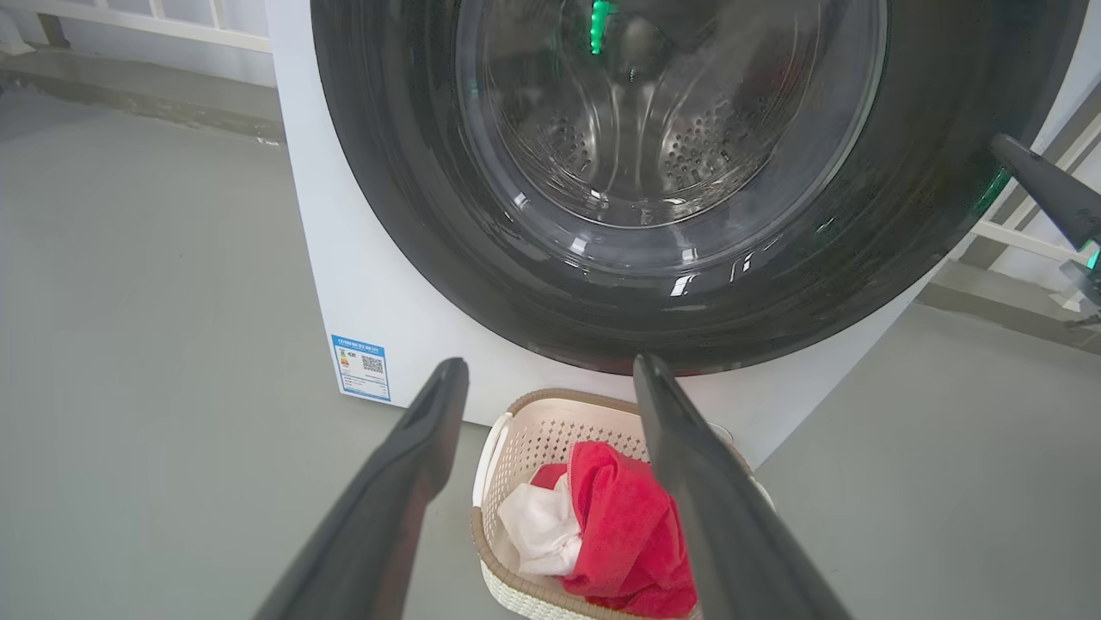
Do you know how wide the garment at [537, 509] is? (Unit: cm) Approximately 8 centimetres
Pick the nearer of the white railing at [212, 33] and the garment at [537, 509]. The garment
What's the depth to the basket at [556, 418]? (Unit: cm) Approximately 52 centimetres
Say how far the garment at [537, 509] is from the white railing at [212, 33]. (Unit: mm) Approximately 1324 millimetres
